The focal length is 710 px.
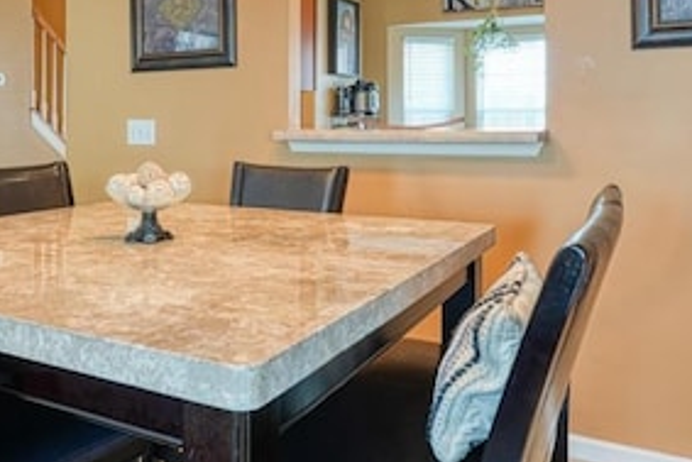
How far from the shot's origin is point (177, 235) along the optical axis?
1.70 metres

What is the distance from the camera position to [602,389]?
264 cm

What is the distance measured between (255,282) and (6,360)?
0.41 metres

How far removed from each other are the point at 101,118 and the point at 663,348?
8.37 feet

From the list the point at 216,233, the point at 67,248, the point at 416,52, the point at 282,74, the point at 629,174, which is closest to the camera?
the point at 67,248

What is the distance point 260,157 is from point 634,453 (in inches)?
67.3

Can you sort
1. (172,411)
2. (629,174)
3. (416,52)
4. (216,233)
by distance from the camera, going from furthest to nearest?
(416,52) > (629,174) > (216,233) > (172,411)

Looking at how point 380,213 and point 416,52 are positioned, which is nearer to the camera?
point 380,213

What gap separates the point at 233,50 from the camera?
3.00 meters

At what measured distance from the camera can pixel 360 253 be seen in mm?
1511

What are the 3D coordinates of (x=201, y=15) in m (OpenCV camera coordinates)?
(-0.65, -0.97, 3.03)

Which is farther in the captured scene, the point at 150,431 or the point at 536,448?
the point at 536,448

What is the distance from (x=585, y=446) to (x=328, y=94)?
396cm

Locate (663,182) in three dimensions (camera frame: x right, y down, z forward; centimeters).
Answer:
(100, -18, 245)

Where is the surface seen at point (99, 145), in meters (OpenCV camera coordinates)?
(-1.25, -0.43, 3.40)

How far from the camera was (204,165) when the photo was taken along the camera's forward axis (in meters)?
3.15

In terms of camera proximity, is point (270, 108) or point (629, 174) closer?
point (629, 174)

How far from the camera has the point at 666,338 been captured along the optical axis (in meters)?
2.54

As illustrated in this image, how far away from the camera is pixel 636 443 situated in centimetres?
262

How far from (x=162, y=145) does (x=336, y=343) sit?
247 cm

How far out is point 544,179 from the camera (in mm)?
2592

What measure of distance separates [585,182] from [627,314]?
1.48 feet

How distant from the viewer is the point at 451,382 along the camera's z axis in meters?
1.15
